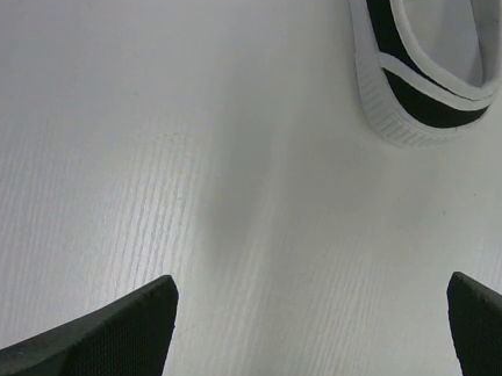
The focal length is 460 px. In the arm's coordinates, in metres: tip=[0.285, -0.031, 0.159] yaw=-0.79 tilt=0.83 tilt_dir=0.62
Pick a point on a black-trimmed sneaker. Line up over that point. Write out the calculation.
Black-trimmed sneaker: at (424, 4)
Spot straight below the gripper: (270, 242)
Gap right in the image ≈ 0.086 m
Gap up in the image ≈ 0.139 m
Image right, in the arm's axes = (cos(yaw), sin(yaw)) = (cos(-0.79), sin(-0.79)) = (0.704, -0.710)
Image up, in the arm's axes = (-sin(yaw), cos(yaw)) = (0.710, 0.704)
Move = gap right * image right + gap up * image up = 0.086 * (0.704, -0.710) + 0.139 * (0.710, 0.704) = (0.159, 0.037) m
New position = tip + move = (0.285, -0.031) + (0.159, 0.037) = (0.444, 0.006) m
Distance to move = sqrt(0.159^2 + 0.037^2) = 0.163 m
Lined up before the move (within 0.02 m)? 0.163 >= 0.02, so no
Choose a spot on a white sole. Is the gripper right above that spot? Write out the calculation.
White sole: at (393, 123)
Spot straight below the gripper: (270, 242)
Gap right in the image ≈ 0.070 m
Gap up in the image ≈ 0.072 m
Image right, in the arm's axes = (cos(yaw), sin(yaw)) = (cos(-0.79), sin(-0.79)) = (0.704, -0.710)
Image up, in the arm's axes = (-sin(yaw), cos(yaw)) = (0.710, 0.704)
Move = gap right * image right + gap up * image up = 0.070 * (0.704, -0.710) + 0.072 * (0.710, 0.704) = (0.100, 0.001) m
New position = tip + move = (0.285, -0.031) + (0.100, 0.001) = (0.385, -0.030) m
Distance to move = sqrt(0.100^2 + 0.001^2) = 0.100 m
Lined up (within 0.02 m)? 0.100 >= 0.02, so no
